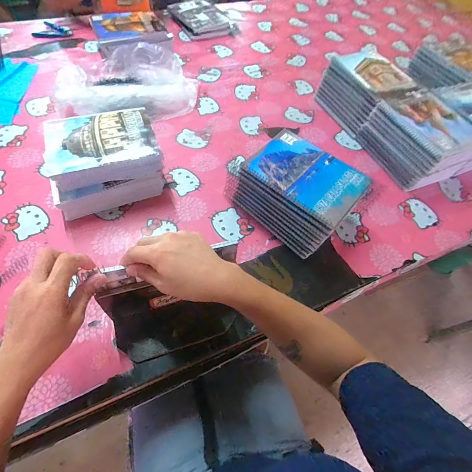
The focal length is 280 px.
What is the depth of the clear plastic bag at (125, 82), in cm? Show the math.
Endpoints: (55, 78), (198, 83)
Real span ≈ 37.1 cm
Span in pixels = √((198 - 55)² + (83 - 78)²) = 143 px
Distance = focal length × real span / span in pixels = 280 × 37.1 / 143 = 72.6 cm
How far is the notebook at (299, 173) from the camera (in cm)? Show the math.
Endpoints: (263, 148), (354, 207)
Real span ≈ 20.1 cm
Span in pixels = √((354 - 263)² + (207 - 148)²) = 108 px
Distance = focal length × real span / span in pixels = 280 × 20.1 / 108 = 52.1 cm
